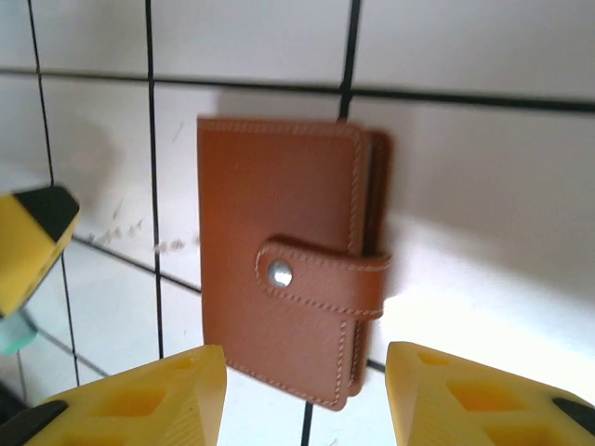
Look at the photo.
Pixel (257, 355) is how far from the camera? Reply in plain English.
Looking through the camera, pixel (257, 355) is about 151 mm away.
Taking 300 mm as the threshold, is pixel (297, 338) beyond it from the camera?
No.
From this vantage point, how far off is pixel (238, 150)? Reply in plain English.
As far as I can tell, pixel (238, 150) is 131 mm from the camera.
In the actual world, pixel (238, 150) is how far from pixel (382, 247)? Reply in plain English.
The actual distance between pixel (238, 150) and pixel (382, 247) is close to 62 mm.
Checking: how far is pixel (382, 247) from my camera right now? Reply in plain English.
Looking through the camera, pixel (382, 247) is about 131 mm away.
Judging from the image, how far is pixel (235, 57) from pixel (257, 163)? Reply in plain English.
As the crow flies, pixel (235, 57) to pixel (257, 163) is 49 mm.
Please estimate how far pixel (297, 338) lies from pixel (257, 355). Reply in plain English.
distance from pixel (297, 338) to pixel (257, 355) is roughly 24 mm
